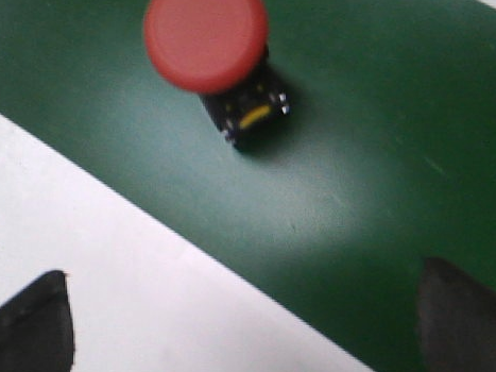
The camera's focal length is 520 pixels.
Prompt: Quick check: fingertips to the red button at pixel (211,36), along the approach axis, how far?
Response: 5.3 cm

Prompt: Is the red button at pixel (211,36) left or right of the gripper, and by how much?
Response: Left 1.1 cm

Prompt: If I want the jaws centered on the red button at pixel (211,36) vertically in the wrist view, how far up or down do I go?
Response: Up 5.2 cm

